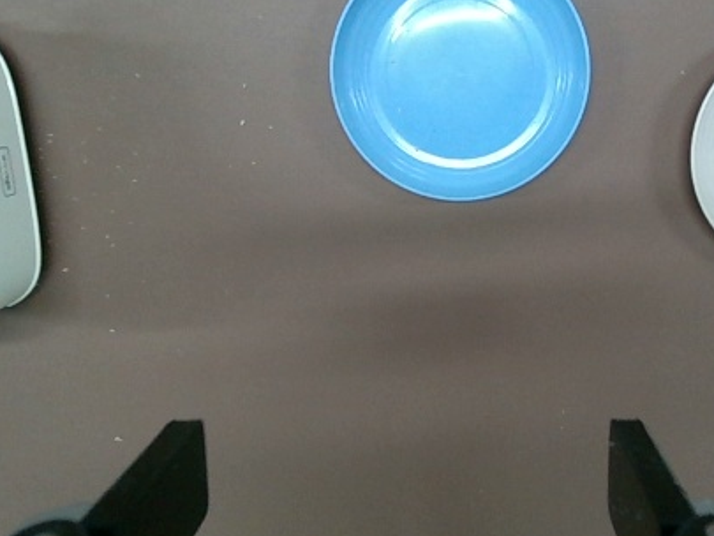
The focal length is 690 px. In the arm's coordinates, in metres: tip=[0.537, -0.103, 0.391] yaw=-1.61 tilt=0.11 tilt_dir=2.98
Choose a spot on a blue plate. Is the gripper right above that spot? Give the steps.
Blue plate: at (461, 44)
Going straight down, the gripper lands at: (447, 158)
Error right in the picture ≈ 0.012 m
Error up in the picture ≈ 0.090 m
Picture right, in the arm's axes = (cos(yaw), sin(yaw)) = (cos(-1.61), sin(-1.61)) = (-0.039, -0.999)
Picture up, in the arm's axes = (-sin(yaw), cos(yaw)) = (0.999, -0.039)
Move = error right * picture right + error up * picture up = 0.012 * (-0.039, -0.999) + 0.090 * (0.999, -0.039) = (0.089, -0.015) m
Goal = tip + move = (0.537, -0.103) + (0.089, -0.015) = (0.626, -0.118) m
Length of the move = sqrt(0.089^2 + (-0.015)^2) = 0.090 m
Lined up (within 0.02 m)? 0.090 >= 0.02, so no
